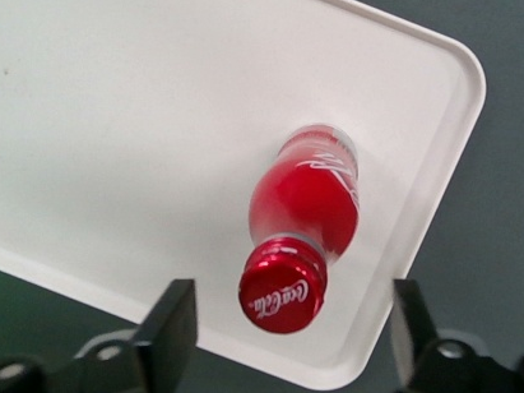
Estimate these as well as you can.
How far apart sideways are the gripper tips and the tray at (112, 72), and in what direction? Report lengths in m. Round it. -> That's 0.13 meters to the left.
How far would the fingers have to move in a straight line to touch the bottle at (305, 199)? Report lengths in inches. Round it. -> The bottle at (305, 199) is 2 inches away.
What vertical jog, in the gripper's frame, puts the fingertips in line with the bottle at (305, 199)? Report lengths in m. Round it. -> The gripper should go 0.02 meters up.
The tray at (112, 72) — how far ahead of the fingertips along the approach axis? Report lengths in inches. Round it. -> Around 7 inches to go.
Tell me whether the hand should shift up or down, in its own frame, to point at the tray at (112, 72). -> It's up.
